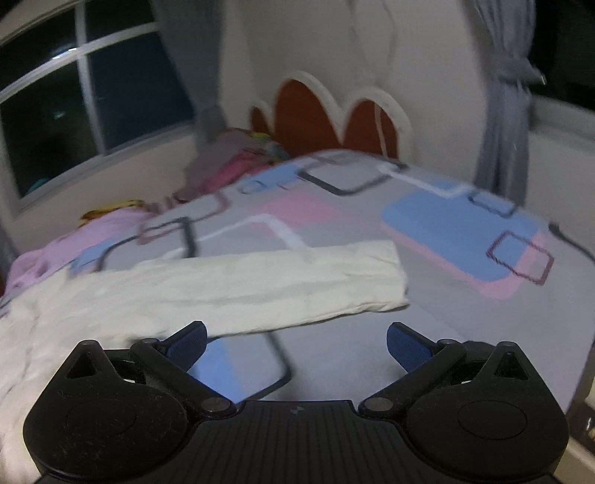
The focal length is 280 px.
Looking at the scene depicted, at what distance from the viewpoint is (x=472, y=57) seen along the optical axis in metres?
0.549

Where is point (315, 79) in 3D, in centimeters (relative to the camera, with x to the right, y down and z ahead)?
(7.3, -88.0, 114.0)

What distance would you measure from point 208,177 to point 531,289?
4.774 feet

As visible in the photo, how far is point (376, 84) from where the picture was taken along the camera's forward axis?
0.920 m

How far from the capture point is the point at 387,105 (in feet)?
2.967

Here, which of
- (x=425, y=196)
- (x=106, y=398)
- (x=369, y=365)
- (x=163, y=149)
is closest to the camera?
(x=106, y=398)

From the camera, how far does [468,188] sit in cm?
58.4

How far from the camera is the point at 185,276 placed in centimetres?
43.2

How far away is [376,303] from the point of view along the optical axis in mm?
323

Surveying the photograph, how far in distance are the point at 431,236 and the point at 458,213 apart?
0.389 feet

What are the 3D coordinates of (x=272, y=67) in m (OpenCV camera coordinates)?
(-0.171, -1.221, 1.438)

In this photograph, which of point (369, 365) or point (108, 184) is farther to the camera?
point (108, 184)

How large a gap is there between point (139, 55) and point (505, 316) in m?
2.305

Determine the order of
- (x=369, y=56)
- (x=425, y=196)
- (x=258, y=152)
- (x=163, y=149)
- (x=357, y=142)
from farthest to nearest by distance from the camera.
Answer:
(x=163, y=149)
(x=258, y=152)
(x=357, y=142)
(x=369, y=56)
(x=425, y=196)

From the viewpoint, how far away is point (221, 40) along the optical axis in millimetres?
1480

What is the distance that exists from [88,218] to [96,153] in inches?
20.28

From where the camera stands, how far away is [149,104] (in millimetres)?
1519

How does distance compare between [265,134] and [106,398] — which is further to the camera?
[265,134]

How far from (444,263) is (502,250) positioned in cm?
12.7

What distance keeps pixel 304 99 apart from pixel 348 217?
1.036 metres

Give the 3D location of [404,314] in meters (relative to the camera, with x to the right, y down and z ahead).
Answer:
(0.126, 0.064, 0.316)

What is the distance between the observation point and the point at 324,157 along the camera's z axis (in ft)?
2.866

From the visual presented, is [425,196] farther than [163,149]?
No
